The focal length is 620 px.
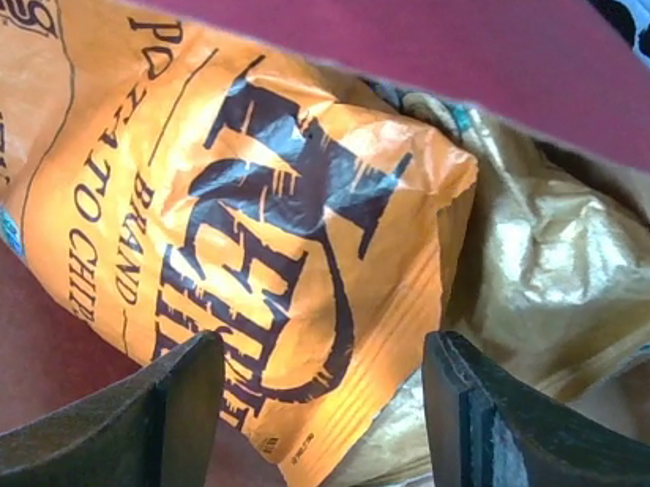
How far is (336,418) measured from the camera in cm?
20.8

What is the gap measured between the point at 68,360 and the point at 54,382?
12 millimetres

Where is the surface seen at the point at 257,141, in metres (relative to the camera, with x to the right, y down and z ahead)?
(-0.016, -0.025, 0.155)

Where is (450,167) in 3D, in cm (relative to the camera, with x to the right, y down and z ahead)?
(2.7, -1.6, 13.1)

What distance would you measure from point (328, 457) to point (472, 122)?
0.460ft

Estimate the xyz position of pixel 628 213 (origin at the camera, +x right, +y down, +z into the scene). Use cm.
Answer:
(5.9, -0.6, 11.8)

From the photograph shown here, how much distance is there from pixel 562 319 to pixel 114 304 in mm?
154

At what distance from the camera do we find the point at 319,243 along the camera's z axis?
15.2 centimetres

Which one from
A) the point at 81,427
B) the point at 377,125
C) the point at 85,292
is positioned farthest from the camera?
the point at 85,292

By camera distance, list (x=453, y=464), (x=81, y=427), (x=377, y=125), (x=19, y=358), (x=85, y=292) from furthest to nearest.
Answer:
(x=19, y=358) > (x=85, y=292) > (x=377, y=125) > (x=453, y=464) > (x=81, y=427)

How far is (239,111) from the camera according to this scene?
155 mm

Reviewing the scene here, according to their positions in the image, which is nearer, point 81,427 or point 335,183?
point 81,427

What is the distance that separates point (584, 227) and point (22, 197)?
19.4cm

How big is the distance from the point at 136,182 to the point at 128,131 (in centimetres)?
1.4

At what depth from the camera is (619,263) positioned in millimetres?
114

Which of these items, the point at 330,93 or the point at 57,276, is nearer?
the point at 330,93

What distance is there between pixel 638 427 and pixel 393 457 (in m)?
0.092

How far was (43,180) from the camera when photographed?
0.215 metres

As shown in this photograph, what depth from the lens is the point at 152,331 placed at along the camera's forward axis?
0.705 ft

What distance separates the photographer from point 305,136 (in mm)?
149

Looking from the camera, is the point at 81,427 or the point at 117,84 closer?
the point at 81,427

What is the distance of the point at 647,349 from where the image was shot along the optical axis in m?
0.117

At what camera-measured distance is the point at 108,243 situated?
0.200m
